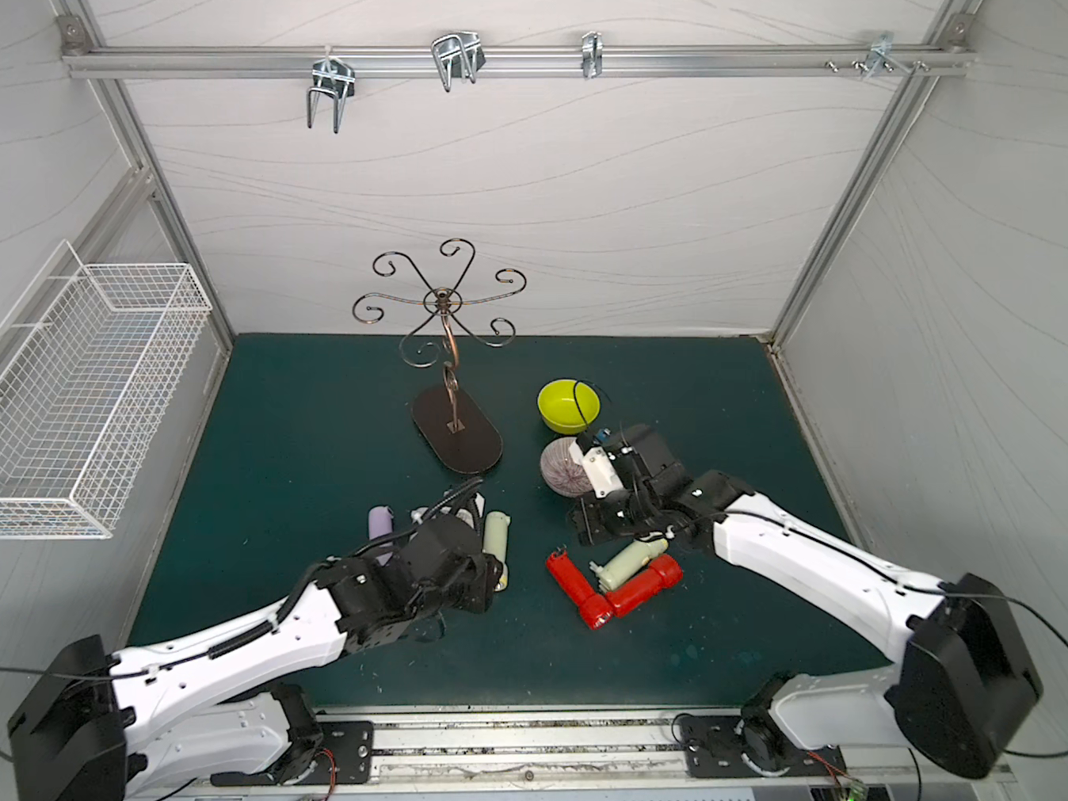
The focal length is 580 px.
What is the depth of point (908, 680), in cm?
43.6
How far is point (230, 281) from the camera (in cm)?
114.4
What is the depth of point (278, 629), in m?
0.503
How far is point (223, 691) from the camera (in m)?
0.473
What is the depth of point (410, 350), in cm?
77.6
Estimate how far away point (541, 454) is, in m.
0.990
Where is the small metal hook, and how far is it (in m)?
(592, 61), 0.793 m
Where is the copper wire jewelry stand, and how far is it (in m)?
(442, 299), 0.842 m
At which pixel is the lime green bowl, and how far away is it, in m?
(562, 402), 1.097 m
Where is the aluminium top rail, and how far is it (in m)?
(76, 62), 0.784 m
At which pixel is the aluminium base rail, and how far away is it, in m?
(707, 746), 0.749 m
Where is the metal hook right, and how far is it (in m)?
(880, 53), 0.779 m
